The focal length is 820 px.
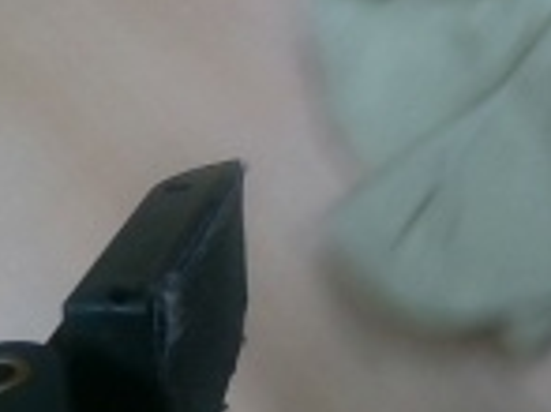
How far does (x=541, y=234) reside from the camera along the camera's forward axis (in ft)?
0.522

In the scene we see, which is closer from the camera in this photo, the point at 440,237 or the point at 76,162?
the point at 440,237

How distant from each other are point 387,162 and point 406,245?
0.085 ft

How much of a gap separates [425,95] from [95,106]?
77 millimetres

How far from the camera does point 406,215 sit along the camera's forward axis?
0.163 meters

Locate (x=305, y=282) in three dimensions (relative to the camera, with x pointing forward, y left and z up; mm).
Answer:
(174, -7, -16)

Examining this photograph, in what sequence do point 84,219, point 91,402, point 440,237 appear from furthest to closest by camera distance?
point 84,219 → point 440,237 → point 91,402

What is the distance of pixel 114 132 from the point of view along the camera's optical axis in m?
0.192

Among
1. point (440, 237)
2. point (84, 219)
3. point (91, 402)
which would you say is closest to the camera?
point (91, 402)

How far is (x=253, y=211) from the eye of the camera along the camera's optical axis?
0.181m

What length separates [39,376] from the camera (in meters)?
0.071

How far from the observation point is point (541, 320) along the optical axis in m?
0.154

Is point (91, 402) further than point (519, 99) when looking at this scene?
No

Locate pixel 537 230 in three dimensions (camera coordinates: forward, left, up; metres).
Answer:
(0.160, -0.053, -0.005)

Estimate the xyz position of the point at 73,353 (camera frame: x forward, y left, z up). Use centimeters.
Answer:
(7.4, 1.7, -1.3)

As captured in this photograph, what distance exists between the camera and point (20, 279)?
18.2cm

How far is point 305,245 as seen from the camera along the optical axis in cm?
17.7

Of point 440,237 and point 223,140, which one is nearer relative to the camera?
point 440,237

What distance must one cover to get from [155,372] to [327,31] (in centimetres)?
13.6

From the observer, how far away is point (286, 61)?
19.4 centimetres

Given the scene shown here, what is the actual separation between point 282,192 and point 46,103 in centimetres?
6.0
